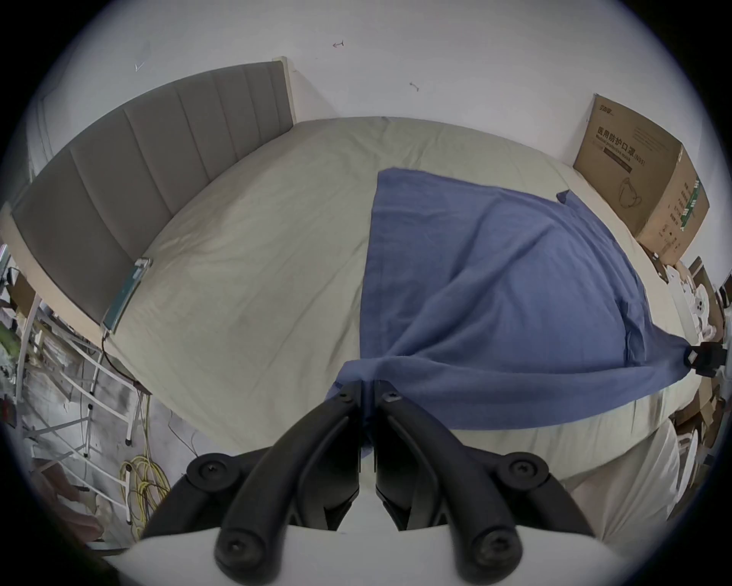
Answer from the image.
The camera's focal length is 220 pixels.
Operator: Please estimate how far the spot at pixel (373, 311) lies from the spot at pixel (512, 179). In m, please. A rough figure will do.
Robot: ~0.51 m.
Operator: What's the camera depth reading for the spot at pixel (551, 300), in m? A rough figure will do.
Robot: ~0.22 m.
Operator: Estimate the camera's range to the spot at pixel (512, 179). In m, please. A rough figure will do.
Robot: ~0.41 m.
